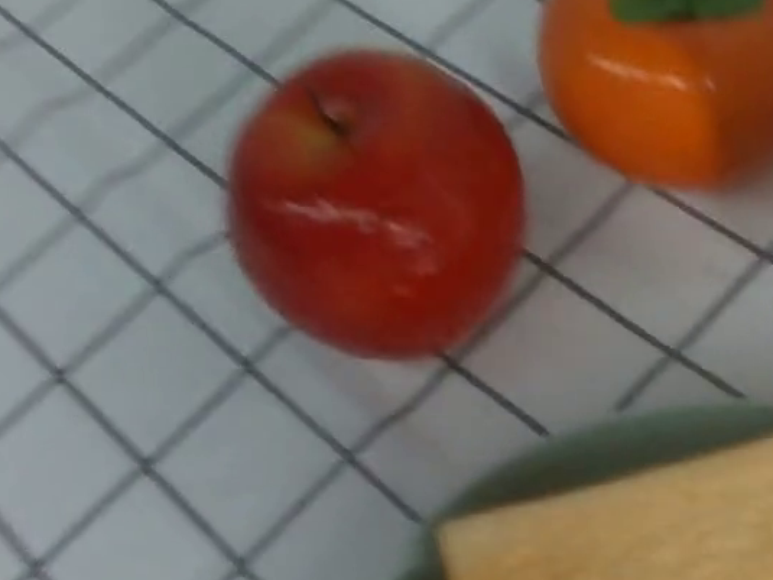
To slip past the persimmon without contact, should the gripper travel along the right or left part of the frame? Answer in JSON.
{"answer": "left"}

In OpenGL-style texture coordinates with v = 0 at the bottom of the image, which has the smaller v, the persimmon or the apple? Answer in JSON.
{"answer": "the apple"}

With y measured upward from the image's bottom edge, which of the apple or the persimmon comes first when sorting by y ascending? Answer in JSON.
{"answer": "the apple"}

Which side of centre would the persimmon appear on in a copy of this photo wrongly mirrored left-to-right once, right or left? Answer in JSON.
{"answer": "left"}

